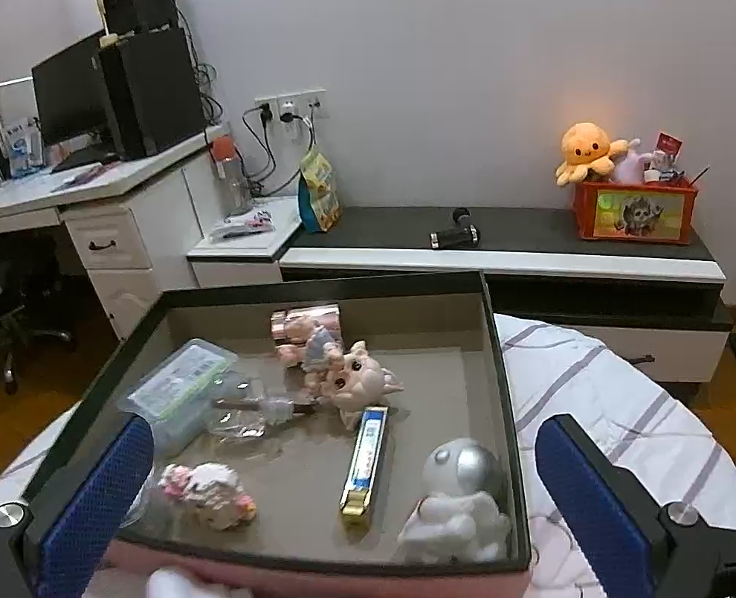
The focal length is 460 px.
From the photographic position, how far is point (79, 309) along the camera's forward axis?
196.1 centimetres

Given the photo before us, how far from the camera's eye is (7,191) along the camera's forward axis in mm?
1433

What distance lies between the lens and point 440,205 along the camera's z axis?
1.402 m

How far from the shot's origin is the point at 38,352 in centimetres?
169.1

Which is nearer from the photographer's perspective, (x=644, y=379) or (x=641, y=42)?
(x=644, y=379)

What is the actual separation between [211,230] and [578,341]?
1262 mm

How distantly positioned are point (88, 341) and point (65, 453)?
1.797m

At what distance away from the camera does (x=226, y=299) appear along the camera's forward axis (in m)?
0.384

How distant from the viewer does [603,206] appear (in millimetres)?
1041

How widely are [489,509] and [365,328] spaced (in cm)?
20.8

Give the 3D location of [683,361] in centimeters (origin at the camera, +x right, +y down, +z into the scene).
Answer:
(83.5, 16.7, 99.6)

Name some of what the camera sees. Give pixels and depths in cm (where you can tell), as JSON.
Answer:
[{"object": "pig doll", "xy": [357, 373], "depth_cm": 29.7}, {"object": "silver astronaut", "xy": [459, 496], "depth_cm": 19.9}, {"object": "clear plastic case", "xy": [178, 385]}, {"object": "clear glass bottle", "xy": [245, 411]}]

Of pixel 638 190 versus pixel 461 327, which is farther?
pixel 638 190

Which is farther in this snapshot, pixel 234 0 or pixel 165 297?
pixel 234 0

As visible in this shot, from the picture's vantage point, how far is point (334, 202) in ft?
4.537

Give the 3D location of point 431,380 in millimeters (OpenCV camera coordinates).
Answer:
(47, 60, 333)

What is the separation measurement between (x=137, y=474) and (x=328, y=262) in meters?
1.086

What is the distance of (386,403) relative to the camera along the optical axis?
31.8 centimetres
